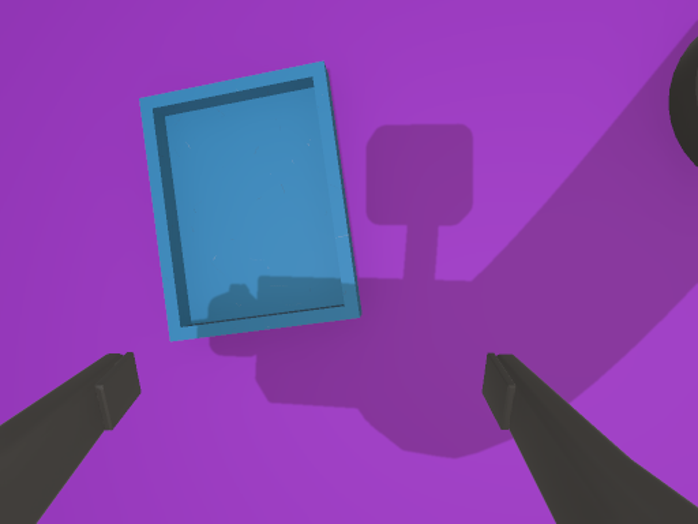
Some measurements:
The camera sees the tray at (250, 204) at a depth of 208 millimetres.
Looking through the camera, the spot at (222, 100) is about 205 millimetres away.
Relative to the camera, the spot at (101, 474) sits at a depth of 220 millimetres.
